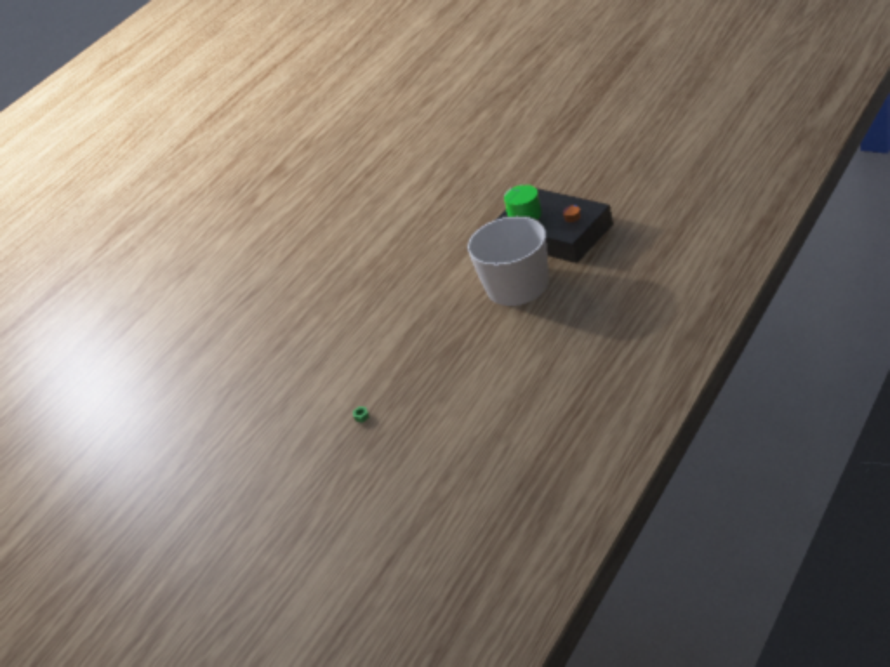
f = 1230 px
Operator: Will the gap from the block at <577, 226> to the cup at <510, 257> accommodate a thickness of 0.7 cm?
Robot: Yep
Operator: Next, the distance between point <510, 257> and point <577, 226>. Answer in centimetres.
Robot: 7.1
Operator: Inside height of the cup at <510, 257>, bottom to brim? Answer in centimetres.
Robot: 4.5
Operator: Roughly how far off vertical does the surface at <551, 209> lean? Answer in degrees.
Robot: 90
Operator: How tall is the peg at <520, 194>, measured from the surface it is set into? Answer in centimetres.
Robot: 2.4
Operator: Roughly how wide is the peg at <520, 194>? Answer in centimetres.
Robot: 3.3
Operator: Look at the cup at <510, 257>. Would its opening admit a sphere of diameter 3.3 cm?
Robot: Yep
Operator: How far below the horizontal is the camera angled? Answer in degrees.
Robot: 38
